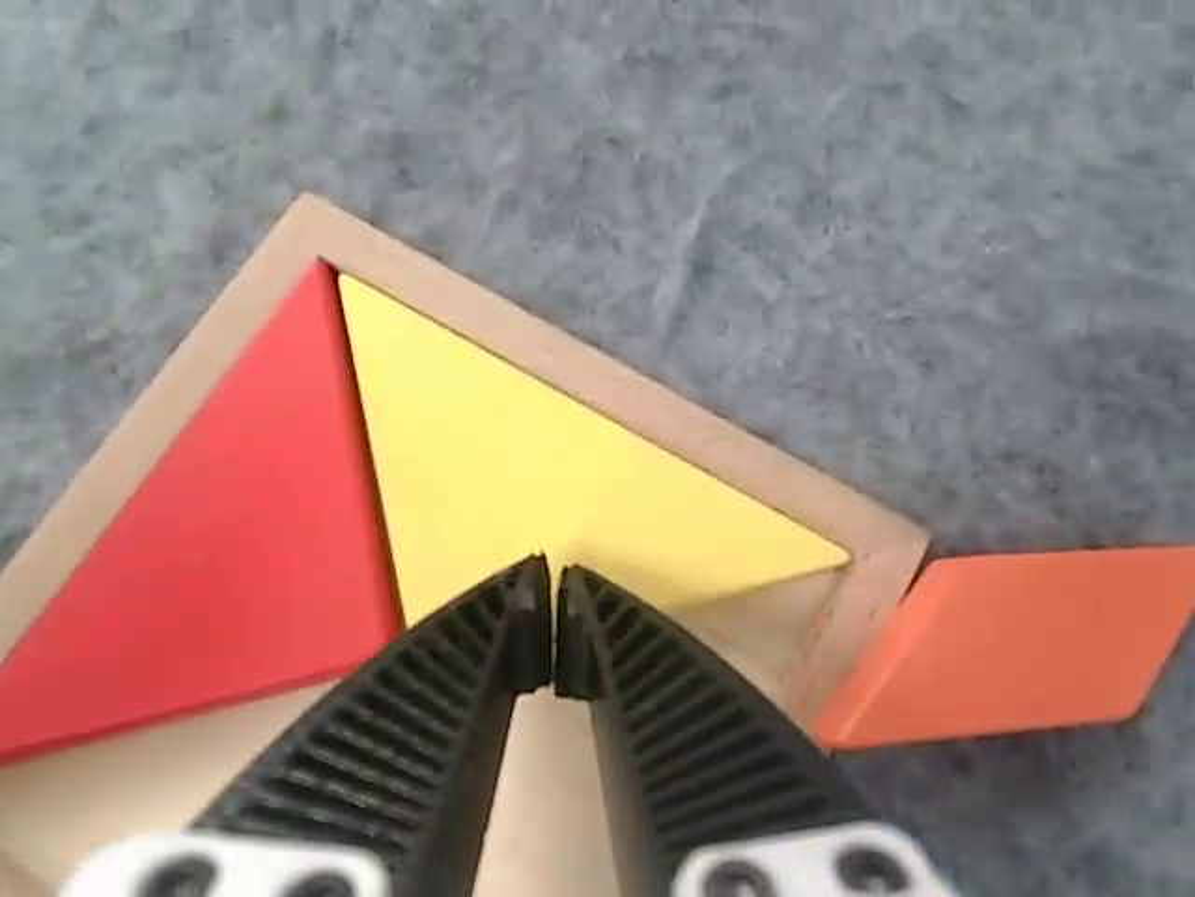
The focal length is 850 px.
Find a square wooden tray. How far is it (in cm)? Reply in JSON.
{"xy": [617, 398], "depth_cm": 14.5}
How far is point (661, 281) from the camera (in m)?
0.155
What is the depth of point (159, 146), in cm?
16.3
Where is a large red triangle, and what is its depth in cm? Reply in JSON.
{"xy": [204, 561], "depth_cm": 13.4}
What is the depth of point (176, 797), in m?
0.129
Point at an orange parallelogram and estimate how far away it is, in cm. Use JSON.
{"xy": [1026, 636], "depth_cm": 12.3}
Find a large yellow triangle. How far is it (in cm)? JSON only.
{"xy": [542, 466], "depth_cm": 14.2}
